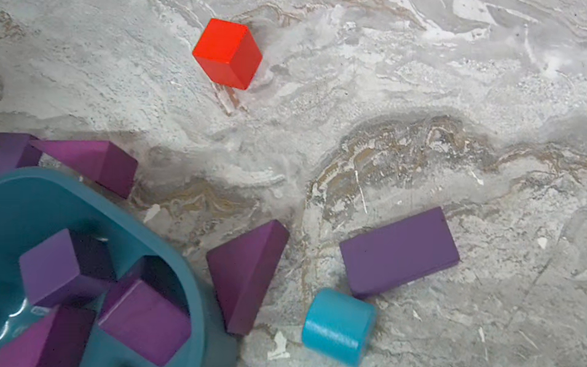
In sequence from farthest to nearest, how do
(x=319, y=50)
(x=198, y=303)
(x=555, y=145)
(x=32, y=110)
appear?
(x=32, y=110), (x=319, y=50), (x=555, y=145), (x=198, y=303)

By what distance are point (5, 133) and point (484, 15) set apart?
0.349m

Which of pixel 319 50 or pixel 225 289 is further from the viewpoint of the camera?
pixel 319 50

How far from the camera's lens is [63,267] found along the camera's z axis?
25.7cm

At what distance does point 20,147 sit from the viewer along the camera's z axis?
327 millimetres

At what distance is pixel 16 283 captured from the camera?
284 mm

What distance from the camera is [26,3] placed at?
0.413 meters

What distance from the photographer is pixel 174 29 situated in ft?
1.150

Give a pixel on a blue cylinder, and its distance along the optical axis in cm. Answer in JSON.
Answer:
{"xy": [339, 327], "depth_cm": 20.1}

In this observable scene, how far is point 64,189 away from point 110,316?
2.63 inches

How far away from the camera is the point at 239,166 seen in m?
0.286

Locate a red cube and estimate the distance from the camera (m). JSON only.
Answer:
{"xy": [227, 55], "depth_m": 0.282}

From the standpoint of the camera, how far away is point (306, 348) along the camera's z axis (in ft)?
0.755

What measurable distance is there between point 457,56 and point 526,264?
0.449 ft

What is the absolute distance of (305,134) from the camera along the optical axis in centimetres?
28.0

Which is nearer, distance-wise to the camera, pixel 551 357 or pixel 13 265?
pixel 551 357

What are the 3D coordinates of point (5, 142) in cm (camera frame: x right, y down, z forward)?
(-19.6, -2.7, 33.1)

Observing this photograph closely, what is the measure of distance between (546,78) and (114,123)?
0.998 ft

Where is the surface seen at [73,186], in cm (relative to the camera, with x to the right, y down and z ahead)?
(-10.5, 0.1, 22.8)
